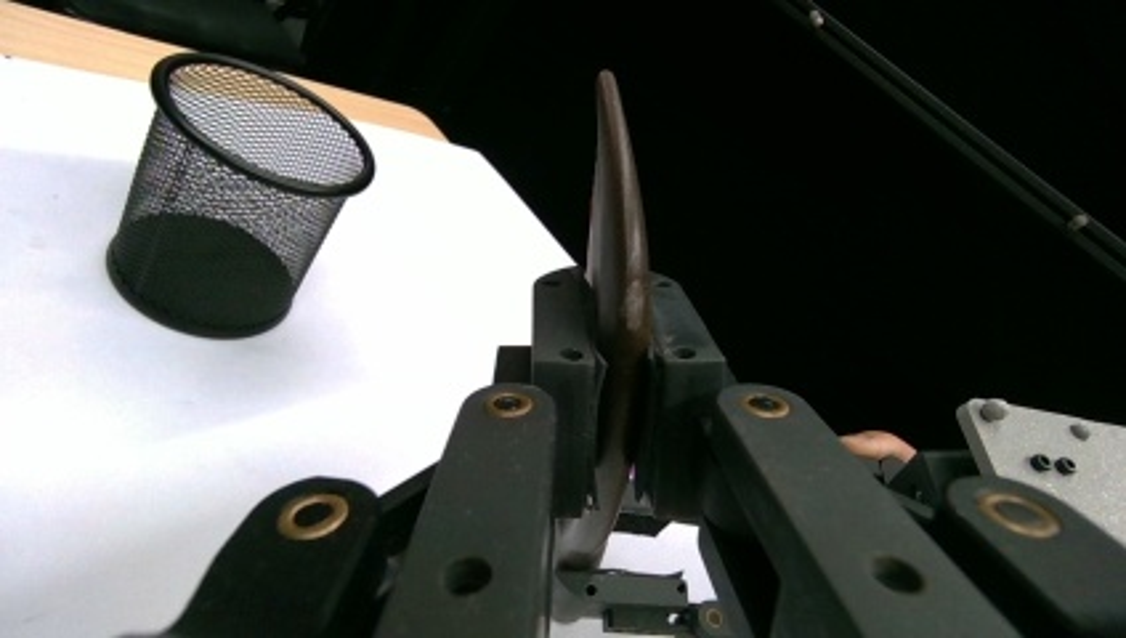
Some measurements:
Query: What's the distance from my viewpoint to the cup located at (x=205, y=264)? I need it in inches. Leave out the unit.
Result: 9.7
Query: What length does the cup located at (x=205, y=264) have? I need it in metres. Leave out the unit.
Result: 0.126
